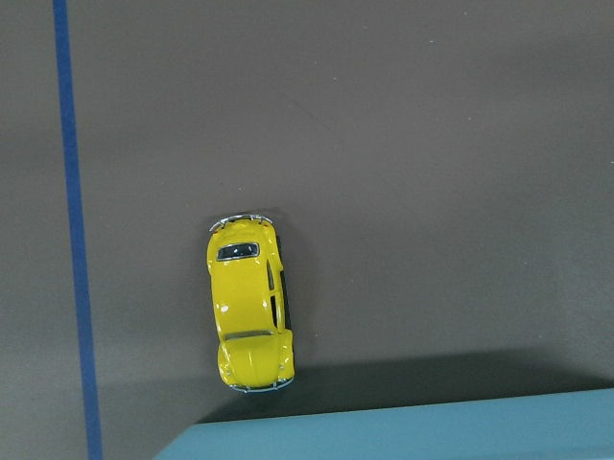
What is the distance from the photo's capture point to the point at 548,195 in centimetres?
28.9

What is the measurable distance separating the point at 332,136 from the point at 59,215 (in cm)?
19.6

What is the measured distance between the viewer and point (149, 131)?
0.31 meters

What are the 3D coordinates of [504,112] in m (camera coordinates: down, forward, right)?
(-0.077, 0.292, 0.131)

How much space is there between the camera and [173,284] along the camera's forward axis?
0.30 meters

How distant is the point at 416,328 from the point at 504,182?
11.1 cm

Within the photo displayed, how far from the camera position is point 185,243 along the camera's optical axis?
0.30 metres

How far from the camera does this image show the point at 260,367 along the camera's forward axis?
27.0 centimetres

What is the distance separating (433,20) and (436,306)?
0.19m

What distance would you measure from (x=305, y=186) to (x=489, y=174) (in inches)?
4.78

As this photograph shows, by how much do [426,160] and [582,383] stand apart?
6.90 inches

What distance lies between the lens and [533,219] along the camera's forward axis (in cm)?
28.9

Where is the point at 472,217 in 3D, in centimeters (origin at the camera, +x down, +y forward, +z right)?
(-0.8, 29.2, 10.9)

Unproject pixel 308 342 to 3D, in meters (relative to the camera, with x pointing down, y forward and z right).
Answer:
(0.075, 0.296, 0.002)

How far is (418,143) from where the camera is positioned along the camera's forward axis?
0.29m

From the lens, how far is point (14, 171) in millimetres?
310

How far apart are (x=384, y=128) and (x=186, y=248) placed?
15.6 cm

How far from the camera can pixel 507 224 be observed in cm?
29.0
